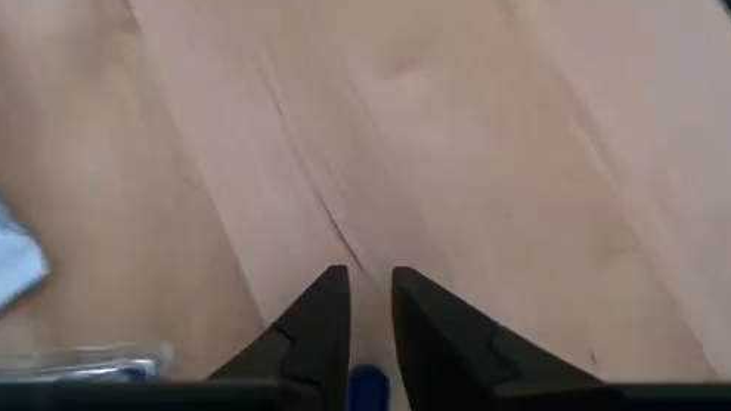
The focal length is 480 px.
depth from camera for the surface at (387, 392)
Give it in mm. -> Approx. 106 mm.
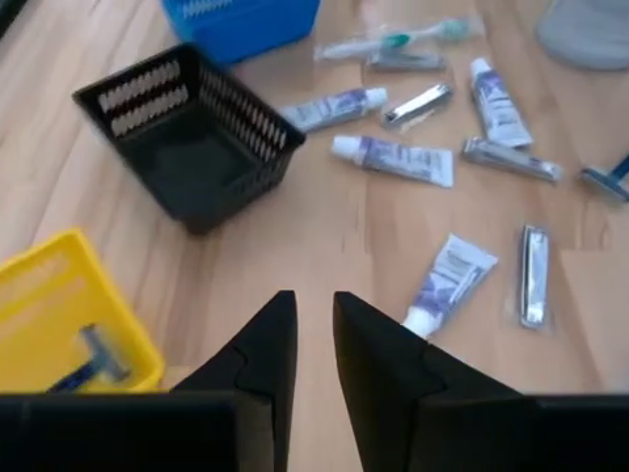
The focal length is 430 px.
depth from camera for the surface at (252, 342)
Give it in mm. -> Approx. 75 mm.
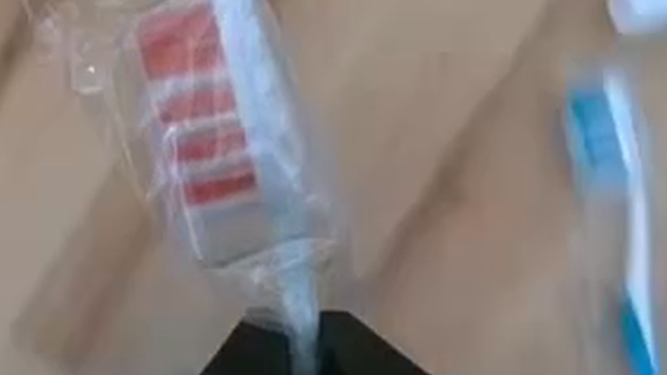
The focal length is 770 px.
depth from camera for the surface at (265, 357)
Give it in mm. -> Approx. 87 mm.
